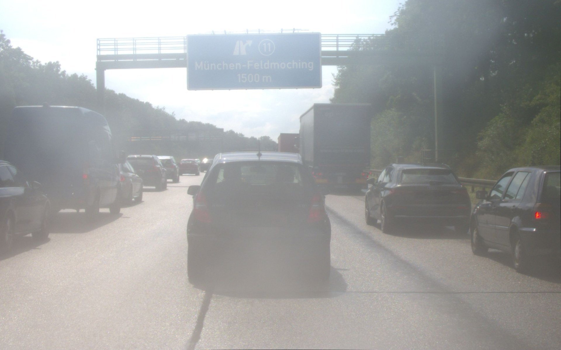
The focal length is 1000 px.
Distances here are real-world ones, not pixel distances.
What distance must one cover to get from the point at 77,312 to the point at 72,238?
9158 millimetres

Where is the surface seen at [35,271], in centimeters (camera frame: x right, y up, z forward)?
(-317, -130, 1308)

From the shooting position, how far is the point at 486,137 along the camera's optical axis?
56597 millimetres

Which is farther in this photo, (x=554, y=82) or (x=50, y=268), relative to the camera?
(x=554, y=82)

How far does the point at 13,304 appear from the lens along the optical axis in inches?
401

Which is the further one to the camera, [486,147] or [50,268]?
[486,147]

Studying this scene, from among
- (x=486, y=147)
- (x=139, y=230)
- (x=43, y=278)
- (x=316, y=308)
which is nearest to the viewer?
(x=316, y=308)

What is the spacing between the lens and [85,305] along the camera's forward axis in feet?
33.2

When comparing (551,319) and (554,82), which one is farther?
(554,82)

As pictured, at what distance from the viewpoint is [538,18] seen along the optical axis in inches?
2691

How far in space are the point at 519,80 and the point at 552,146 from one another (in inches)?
814

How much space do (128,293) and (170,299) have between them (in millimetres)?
741

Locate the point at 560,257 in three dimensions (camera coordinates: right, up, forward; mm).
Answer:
(3503, -1063, 12422)

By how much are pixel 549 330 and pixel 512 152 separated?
39.6m

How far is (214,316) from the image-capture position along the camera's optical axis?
31.0 feet

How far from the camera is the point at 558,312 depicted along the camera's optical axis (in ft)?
32.8

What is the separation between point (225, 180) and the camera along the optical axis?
11.7m

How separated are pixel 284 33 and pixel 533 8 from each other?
48.1 feet

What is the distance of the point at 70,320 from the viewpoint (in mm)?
9272

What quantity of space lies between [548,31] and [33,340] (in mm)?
60083

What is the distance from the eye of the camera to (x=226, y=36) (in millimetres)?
59444

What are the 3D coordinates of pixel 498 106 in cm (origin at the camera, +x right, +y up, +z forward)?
(1453, 431, 6616)

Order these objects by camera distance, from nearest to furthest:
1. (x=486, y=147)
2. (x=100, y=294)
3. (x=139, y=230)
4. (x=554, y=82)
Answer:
(x=100, y=294) < (x=139, y=230) < (x=554, y=82) < (x=486, y=147)
